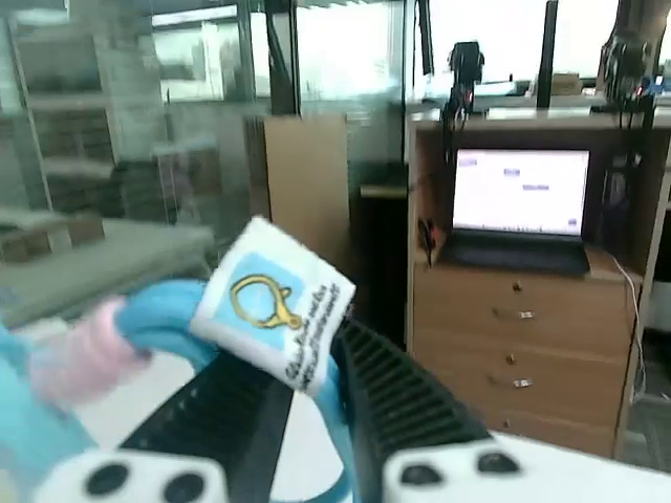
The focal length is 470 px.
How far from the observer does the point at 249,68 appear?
99.3 cm

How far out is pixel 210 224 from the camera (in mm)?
955

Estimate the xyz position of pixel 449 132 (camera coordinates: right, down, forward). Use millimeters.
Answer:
(251, -241, 1009)

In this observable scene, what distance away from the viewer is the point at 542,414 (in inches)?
44.20

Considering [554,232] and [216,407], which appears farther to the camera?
[554,232]

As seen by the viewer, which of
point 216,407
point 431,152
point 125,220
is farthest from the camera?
point 431,152

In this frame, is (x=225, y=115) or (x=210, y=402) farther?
(x=225, y=115)

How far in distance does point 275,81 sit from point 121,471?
108.8 centimetres

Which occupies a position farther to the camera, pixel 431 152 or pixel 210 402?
pixel 431 152

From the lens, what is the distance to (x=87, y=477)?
0.071 metres

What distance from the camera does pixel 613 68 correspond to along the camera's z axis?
839 millimetres

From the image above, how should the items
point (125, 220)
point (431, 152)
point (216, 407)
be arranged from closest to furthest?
point (216, 407) → point (125, 220) → point (431, 152)

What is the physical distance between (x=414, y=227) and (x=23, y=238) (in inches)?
30.38

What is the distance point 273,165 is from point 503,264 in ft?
1.877

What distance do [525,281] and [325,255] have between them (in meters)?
0.535

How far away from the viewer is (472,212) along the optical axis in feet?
3.923

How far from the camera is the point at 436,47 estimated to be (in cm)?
186.7

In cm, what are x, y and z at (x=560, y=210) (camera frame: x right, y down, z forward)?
(54.3, -8.5, 112.7)

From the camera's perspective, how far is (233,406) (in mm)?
96

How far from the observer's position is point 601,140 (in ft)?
3.399

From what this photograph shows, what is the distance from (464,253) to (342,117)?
1.712 ft

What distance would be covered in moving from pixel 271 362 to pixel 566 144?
114.0 centimetres

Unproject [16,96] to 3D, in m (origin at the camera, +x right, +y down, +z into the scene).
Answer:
(-0.399, -0.189, 0.601)
